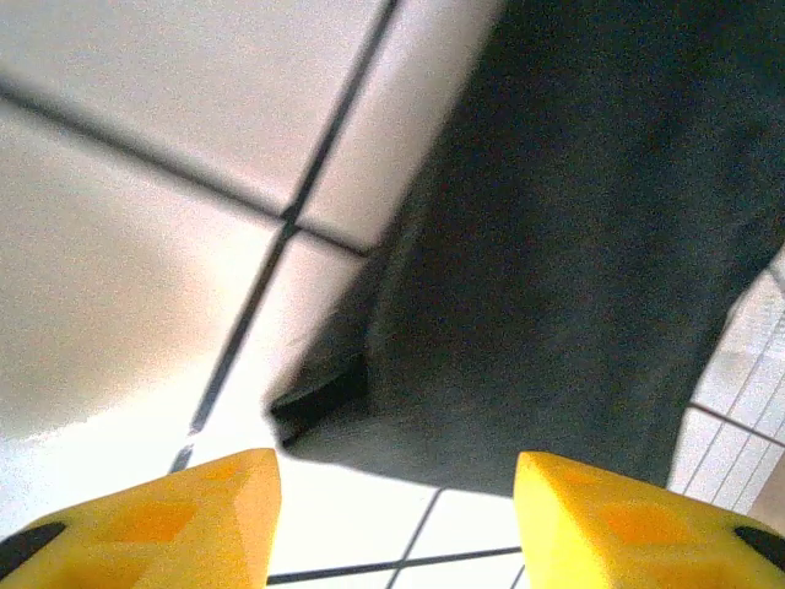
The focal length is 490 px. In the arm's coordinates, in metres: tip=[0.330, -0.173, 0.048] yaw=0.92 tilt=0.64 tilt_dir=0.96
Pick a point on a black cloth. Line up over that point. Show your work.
Black cloth: at (586, 221)
Where the gripper would land: (298, 374)
Error right in the image ~ 0.109 m
Error up in the image ~ 0.024 m
Image right, in the arm's axes = (cos(yaw), sin(yaw)) = (cos(0.92), sin(0.92)) = (0.606, 0.796)
Image up, in the arm's axes = (-sin(yaw), cos(yaw)) = (-0.796, 0.606)
Move = error right * image right + error up * image up = 0.109 * (0.606, 0.796) + 0.024 * (-0.796, 0.606) = (0.047, 0.101) m
Target = tip + move = (0.330, -0.173) + (0.047, 0.101) = (0.377, -0.072) m
Distance to move = sqrt(0.047**2 + 0.101**2) = 0.111 m
Lined up to begin with (within 0.02 m)? 0.111 >= 0.02, so no
